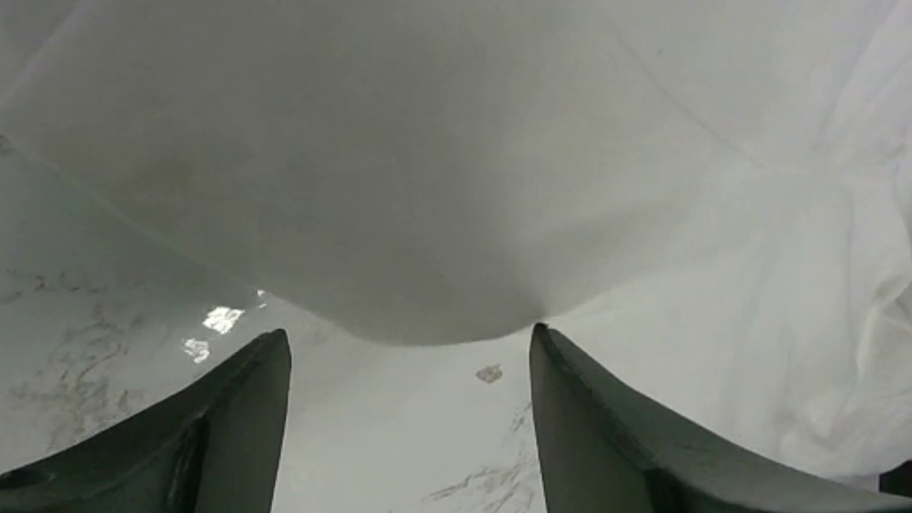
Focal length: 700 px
The white cloth at 630,88 is on the left or the right of the end effector?
A) left
B) right
=> B
What's the approach distance from the fingertips to the white cloth at 630,88?
A) 6.0cm
B) 3.0cm
C) 2.2cm
D) 4.3cm
=> A
